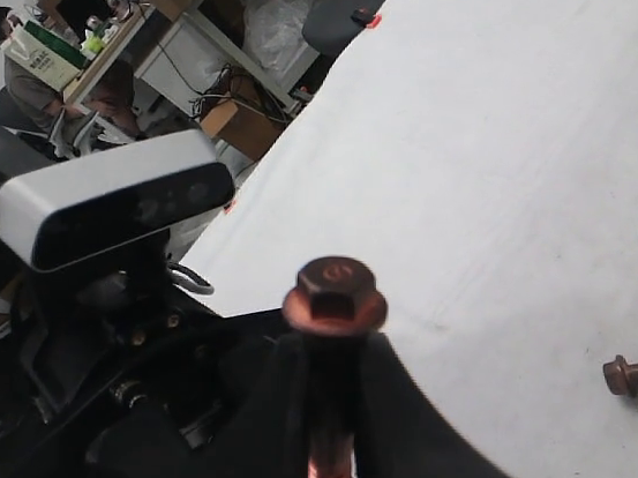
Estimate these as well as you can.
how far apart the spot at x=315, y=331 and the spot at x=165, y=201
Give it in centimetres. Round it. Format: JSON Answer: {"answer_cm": 8}
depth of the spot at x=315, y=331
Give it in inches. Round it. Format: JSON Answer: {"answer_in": 4}
